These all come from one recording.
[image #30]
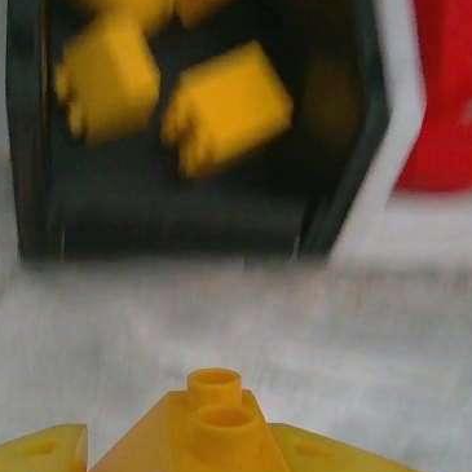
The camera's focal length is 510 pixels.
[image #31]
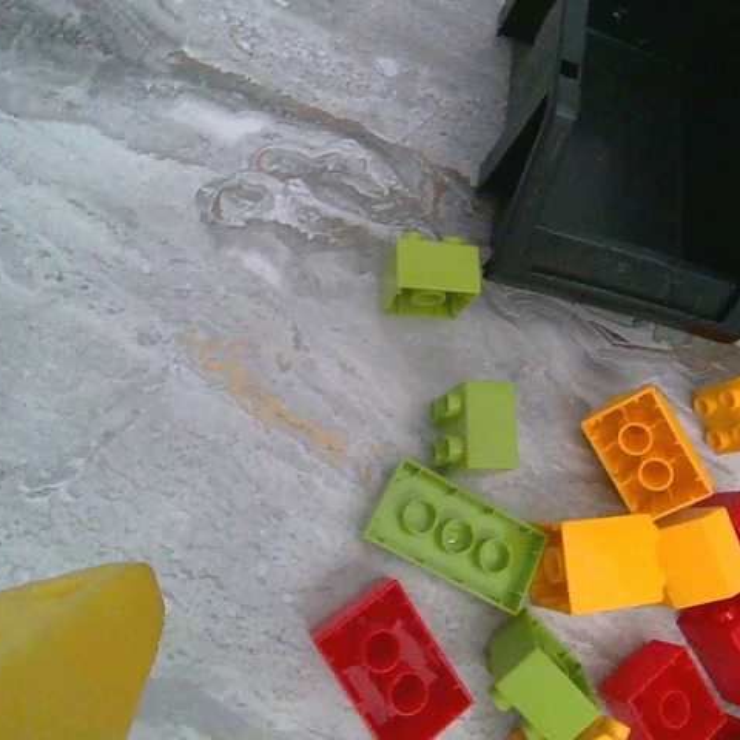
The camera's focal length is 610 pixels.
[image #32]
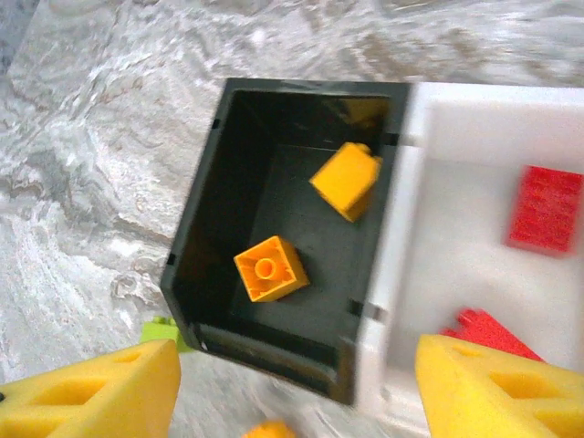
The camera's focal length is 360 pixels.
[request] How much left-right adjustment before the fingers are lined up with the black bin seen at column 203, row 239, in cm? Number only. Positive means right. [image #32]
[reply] -5.8
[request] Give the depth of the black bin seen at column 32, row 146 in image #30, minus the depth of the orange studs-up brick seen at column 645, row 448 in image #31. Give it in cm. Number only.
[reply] -9.3
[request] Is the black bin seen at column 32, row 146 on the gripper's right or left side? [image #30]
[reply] left
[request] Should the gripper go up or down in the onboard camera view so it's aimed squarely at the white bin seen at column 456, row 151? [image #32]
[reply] up
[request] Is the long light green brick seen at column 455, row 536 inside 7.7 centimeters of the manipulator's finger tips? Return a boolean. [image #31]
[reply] False
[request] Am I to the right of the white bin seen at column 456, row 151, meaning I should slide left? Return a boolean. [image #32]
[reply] False
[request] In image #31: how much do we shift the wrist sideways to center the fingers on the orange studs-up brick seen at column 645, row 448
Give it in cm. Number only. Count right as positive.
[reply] +7.3
